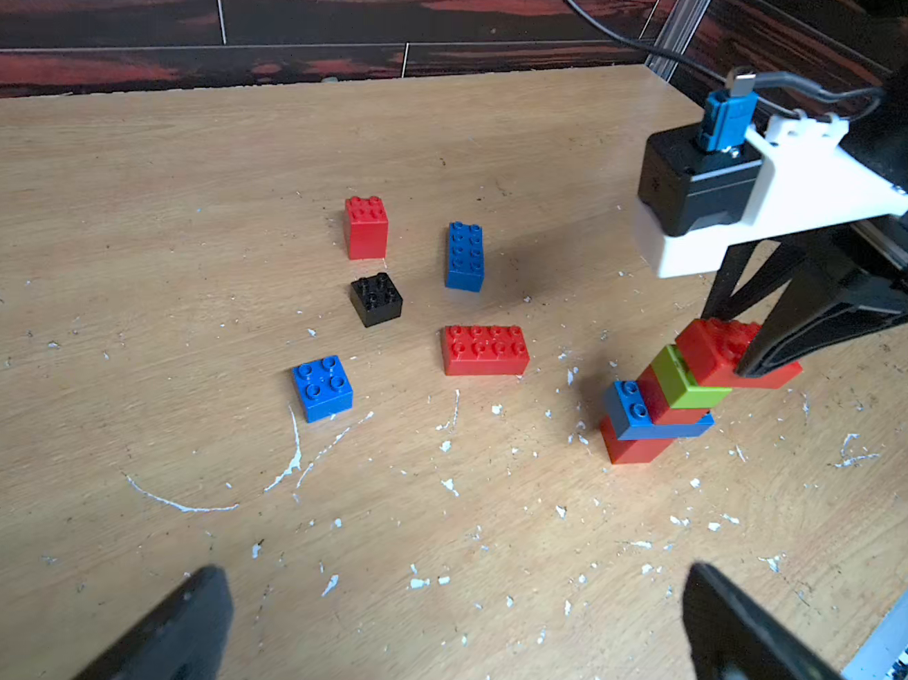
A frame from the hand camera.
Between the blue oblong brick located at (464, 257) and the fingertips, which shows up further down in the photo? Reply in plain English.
The fingertips are further down in the photo.
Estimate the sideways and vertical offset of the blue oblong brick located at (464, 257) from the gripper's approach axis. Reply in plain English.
In the gripper's frame, pointing the fingers straight at the blue oblong brick located at (464, 257) calls for a shift of 1.9 cm right and 5.1 cm down.
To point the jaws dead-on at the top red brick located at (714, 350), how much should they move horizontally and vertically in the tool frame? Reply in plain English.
The in-plane displacement from the gripper axis to the top red brick located at (714, 350) amounts to 14.8 cm right and 4.0 cm down.
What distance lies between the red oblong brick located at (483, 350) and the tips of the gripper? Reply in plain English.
It measures 25.8 cm.
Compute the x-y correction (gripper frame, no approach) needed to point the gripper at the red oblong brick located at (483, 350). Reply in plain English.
The in-plane displacement from the gripper axis to the red oblong brick located at (483, 350) amounts to 3.1 cm right and 8.8 cm down.
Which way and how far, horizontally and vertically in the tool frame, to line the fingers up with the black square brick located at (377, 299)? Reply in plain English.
Move the gripper 5.0 cm left and 6.2 cm down.
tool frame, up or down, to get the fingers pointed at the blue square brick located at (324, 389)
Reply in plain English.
In the gripper's frame, the vertical direction toward the blue square brick located at (324, 389) is down.
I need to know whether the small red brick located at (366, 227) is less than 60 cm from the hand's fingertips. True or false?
true
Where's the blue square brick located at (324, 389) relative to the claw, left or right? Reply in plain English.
My answer: left.
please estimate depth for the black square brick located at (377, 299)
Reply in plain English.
Estimated at 36.1 cm.
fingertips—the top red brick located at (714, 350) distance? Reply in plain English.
The gap is 22.0 cm.
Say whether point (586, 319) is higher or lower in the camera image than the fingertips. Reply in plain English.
In the camera image, point (586, 319) appears higher than the fingertips.
